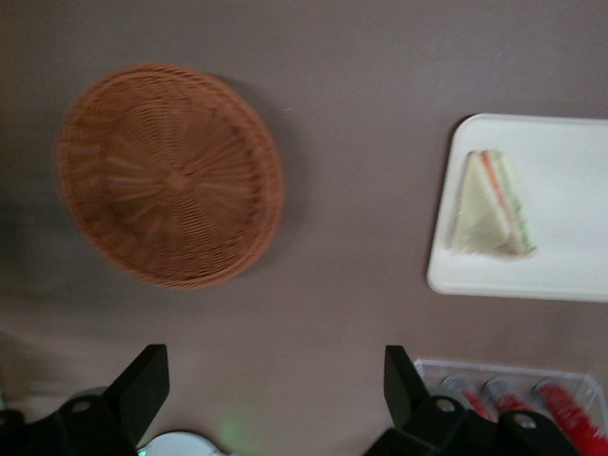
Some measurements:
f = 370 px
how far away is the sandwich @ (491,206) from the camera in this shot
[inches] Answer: 20.5
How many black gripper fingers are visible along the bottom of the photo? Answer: Two black gripper fingers are visible.
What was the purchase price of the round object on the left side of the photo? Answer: The price cannot be determined from the photo.
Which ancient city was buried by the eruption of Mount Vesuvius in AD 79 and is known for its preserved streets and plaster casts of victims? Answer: Pompeii
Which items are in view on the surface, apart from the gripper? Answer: The items in view include a woven basket, a sandwich on a white tray, a clear container holding red and silver objects, and a pale rounded object.
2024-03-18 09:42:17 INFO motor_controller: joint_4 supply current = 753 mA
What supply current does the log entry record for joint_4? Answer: 753 mA
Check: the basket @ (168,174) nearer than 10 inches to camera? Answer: no
